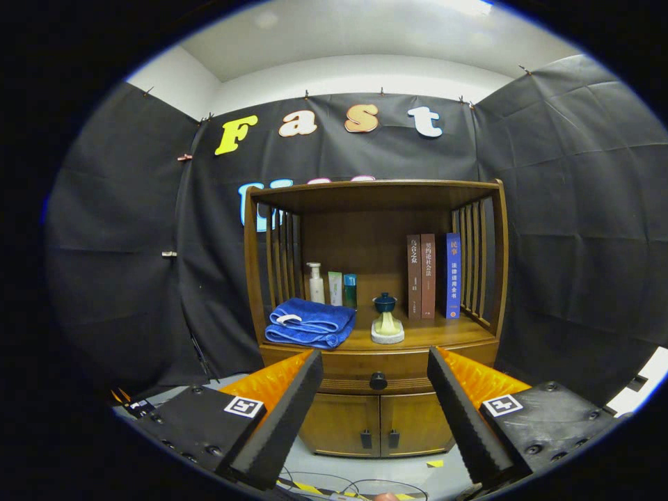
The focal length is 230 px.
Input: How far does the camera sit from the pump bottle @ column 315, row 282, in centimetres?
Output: I'd say 69.5cm.
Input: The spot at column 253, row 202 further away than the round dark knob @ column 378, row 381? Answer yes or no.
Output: yes
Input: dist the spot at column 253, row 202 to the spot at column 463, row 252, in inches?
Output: Around 22.8in.
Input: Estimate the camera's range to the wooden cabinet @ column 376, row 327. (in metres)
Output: Roughly 0.495m.
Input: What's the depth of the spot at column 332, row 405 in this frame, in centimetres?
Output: Roughly 41.7cm.
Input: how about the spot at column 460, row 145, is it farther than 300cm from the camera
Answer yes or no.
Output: no
